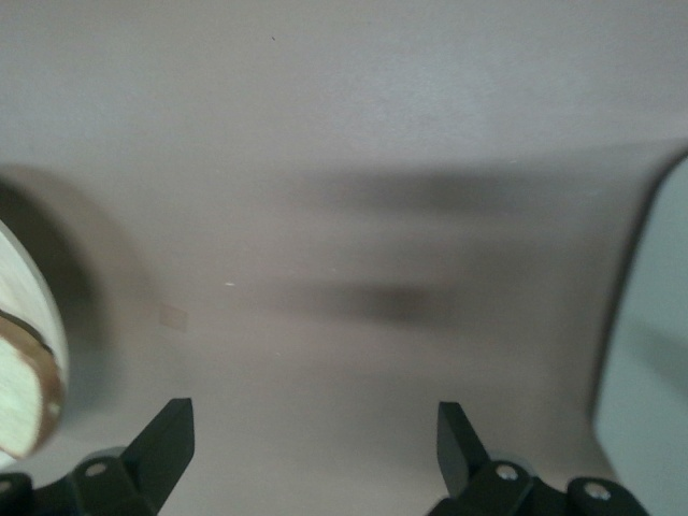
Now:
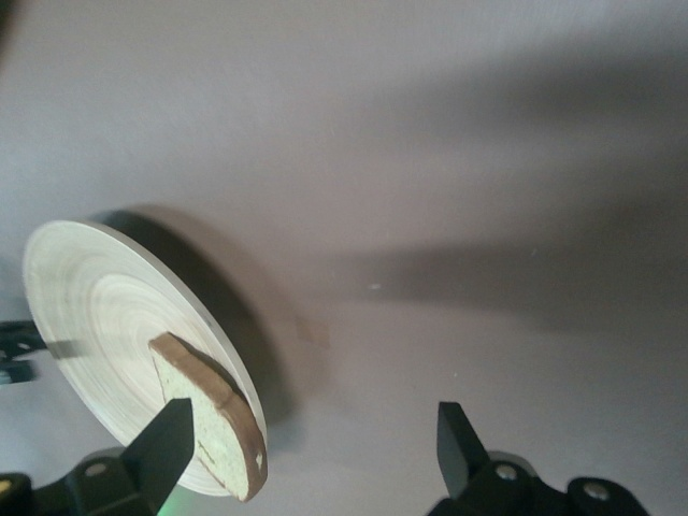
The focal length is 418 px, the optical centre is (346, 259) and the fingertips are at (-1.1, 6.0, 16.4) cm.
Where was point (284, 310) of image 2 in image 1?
[143, 292]
